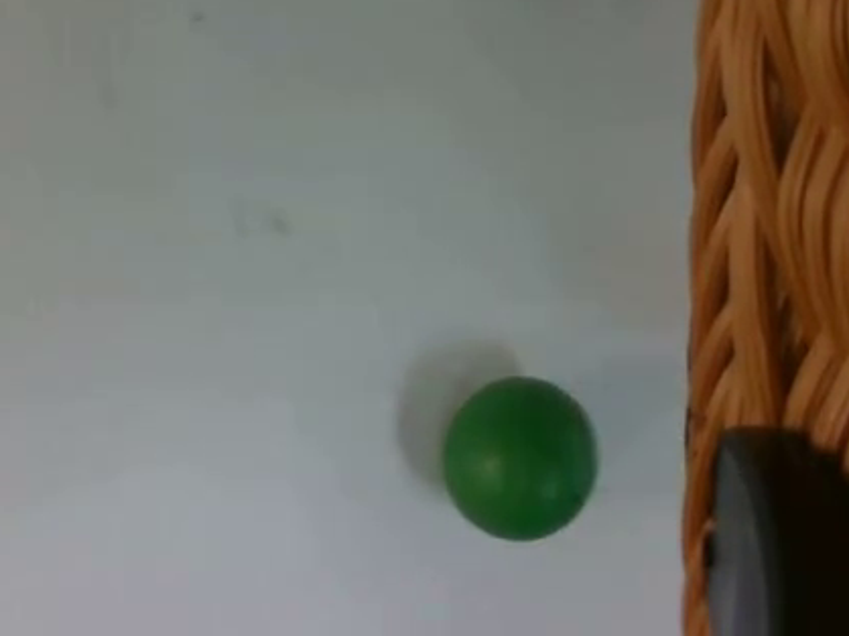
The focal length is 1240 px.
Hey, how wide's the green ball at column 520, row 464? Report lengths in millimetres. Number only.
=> 42
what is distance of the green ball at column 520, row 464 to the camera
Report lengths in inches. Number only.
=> 13.1
